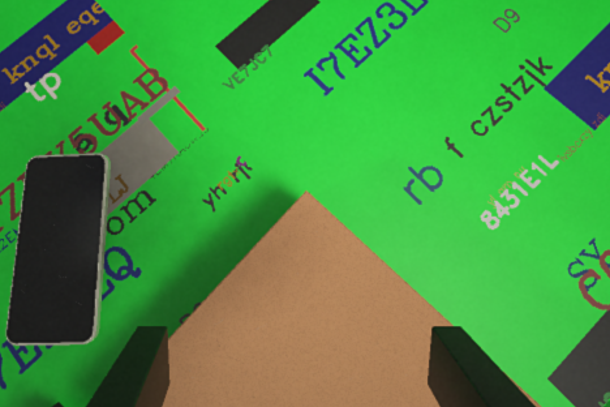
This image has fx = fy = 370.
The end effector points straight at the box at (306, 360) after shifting 0.017 metres to the right and 0.094 metres down.
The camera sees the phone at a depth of 0.323 metres.
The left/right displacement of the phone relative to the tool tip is 0.187 metres to the left.
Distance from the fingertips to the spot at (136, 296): 0.253 metres.
